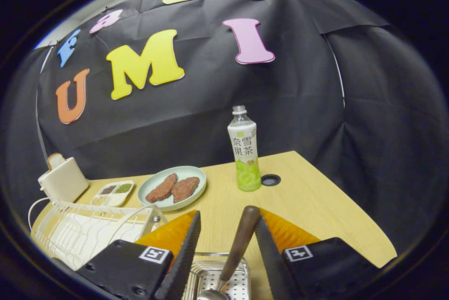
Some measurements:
In this image, the depth of the sectioned tray is roughly 382 mm.
Of the two, the pale green round plate and the green drink bottle, the one nearest the camera is the green drink bottle.
The physical width of the green drink bottle comes out to 49 mm.
The estimated distance from the pale wooden desk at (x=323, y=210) to the green drink bottle at (x=244, y=150) is 214 mm.
